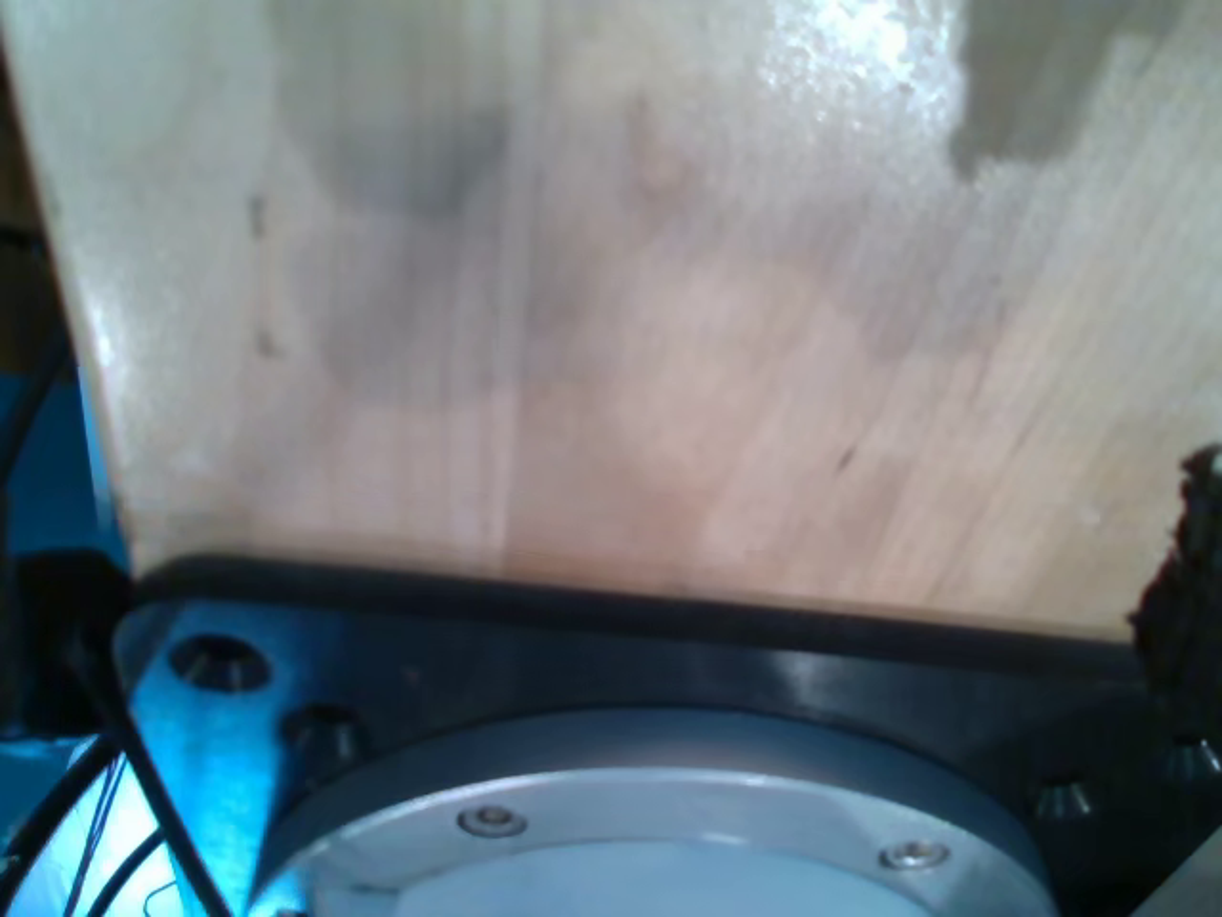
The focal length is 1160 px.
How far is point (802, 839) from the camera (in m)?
0.145
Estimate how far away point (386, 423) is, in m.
0.120
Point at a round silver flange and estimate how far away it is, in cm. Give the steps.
Pixel: (600, 812)
Edge pixels: (291, 813), (1007, 813)
Span in pixels = 1007 - 291 = 716 px
True span ≈ 9.2 cm
Depth = focal length × true span / span in pixels = 1160 × 9.2 / 716 = 14.9 cm
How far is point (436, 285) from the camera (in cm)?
10.8
